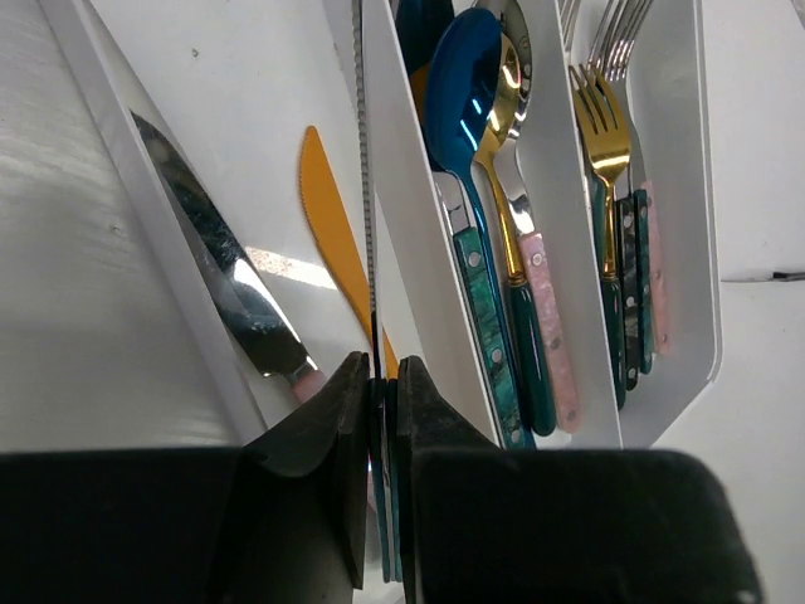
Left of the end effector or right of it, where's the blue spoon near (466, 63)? right
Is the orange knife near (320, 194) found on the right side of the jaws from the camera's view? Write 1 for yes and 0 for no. 0
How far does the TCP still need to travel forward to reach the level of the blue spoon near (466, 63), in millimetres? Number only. 78
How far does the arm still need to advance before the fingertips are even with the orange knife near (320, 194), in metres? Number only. 0.052
